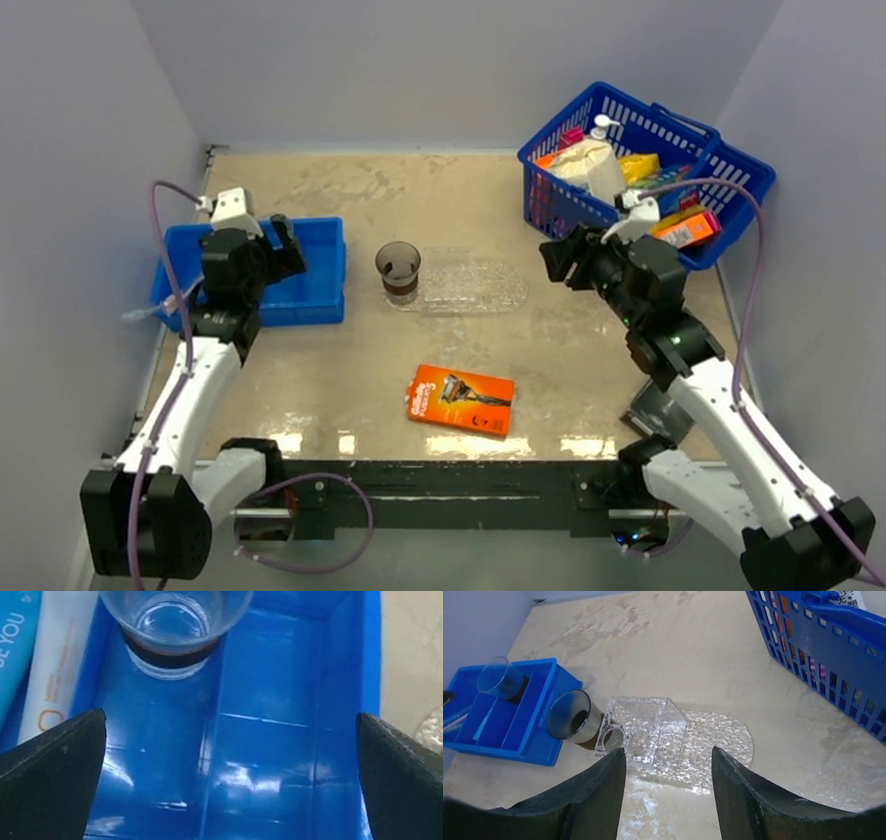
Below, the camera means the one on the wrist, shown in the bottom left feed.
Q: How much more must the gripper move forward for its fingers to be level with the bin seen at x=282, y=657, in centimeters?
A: 14.9 centimeters.
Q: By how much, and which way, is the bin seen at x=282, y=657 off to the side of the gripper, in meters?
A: Right: 0.031 meters.
